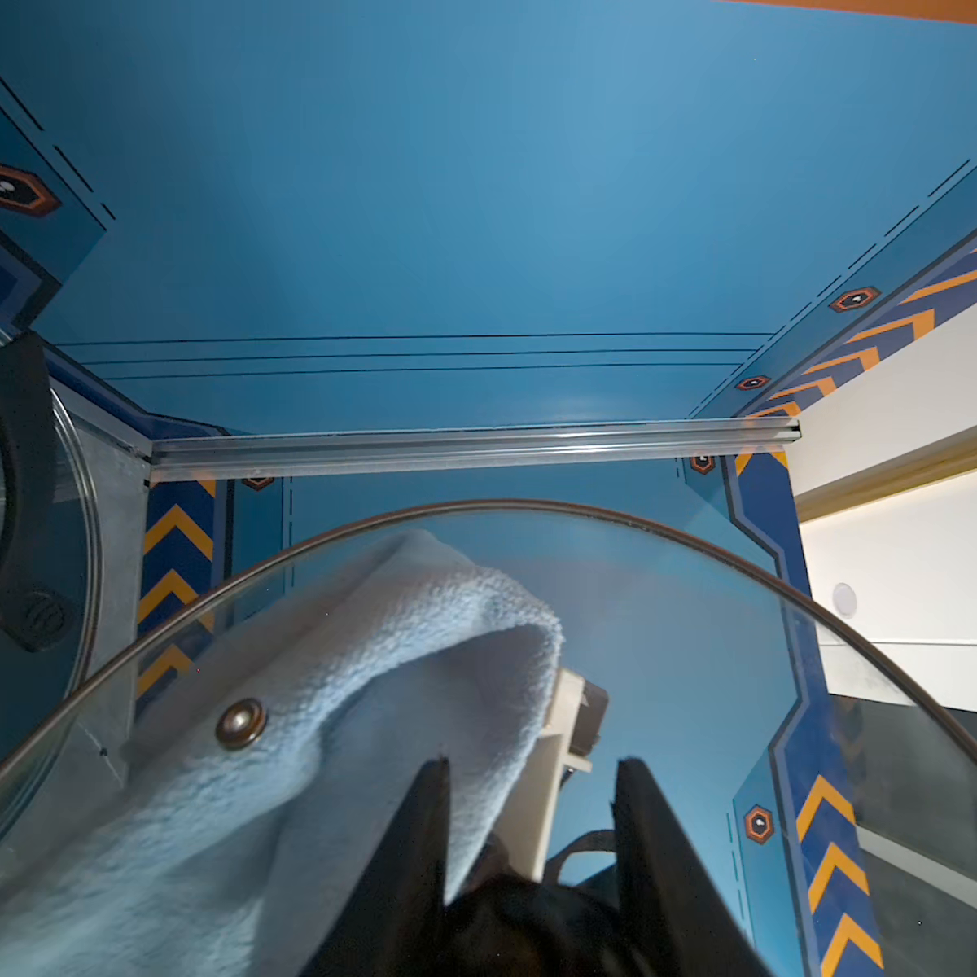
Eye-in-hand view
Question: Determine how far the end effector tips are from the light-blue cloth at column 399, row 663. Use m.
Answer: ~0.078 metres.

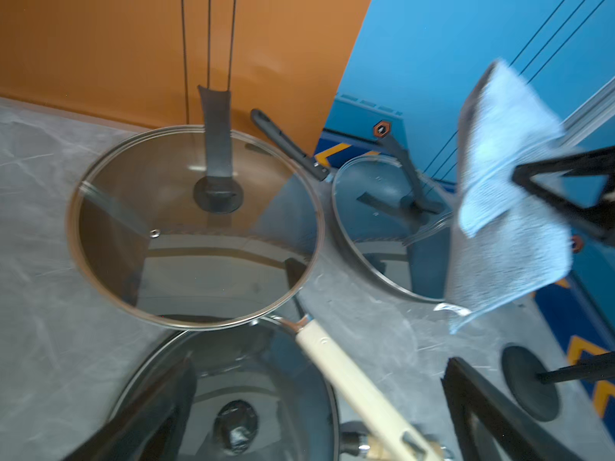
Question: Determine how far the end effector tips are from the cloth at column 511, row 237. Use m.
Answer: ~0.220 metres.

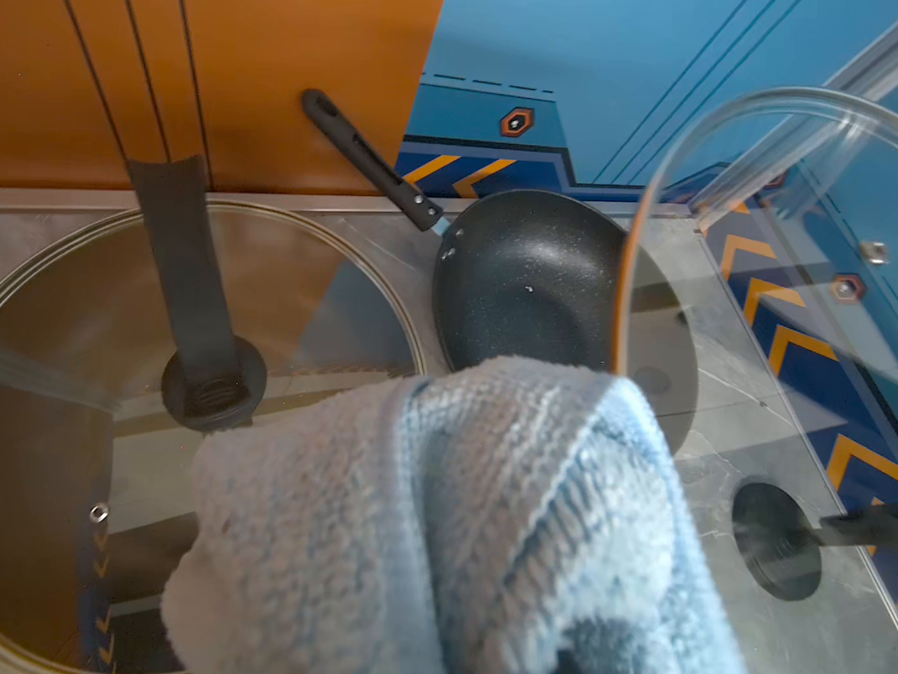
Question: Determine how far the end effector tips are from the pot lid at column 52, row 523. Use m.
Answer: ~0.320 metres.

